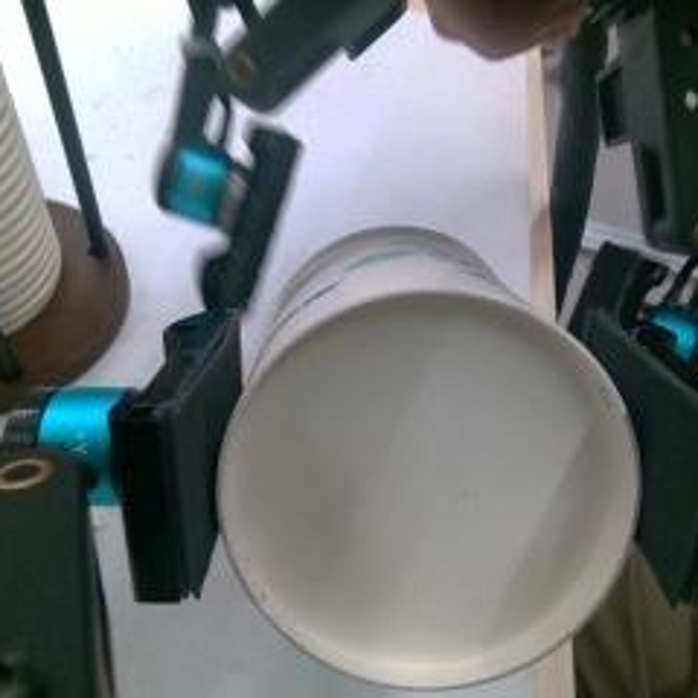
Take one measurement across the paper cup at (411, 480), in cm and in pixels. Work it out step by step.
Actual span ≈ 5.4 cm
Edges: (283, 632), (545, 324)
Span in pixels = √((545 - 283)² + (632 - 324)²) = 404 px
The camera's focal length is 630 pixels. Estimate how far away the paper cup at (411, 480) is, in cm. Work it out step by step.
Depth = focal length · actual span / span in pixels = 630 · 5.4 / 404 = 8.4 cm
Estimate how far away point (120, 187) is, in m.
0.302
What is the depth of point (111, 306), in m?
0.246
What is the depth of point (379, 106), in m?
0.370
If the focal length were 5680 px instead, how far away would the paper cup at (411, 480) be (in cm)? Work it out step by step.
Depth = focal length · actual span / span in pixels = 5680 · 5.4 / 404 = 75.9 cm
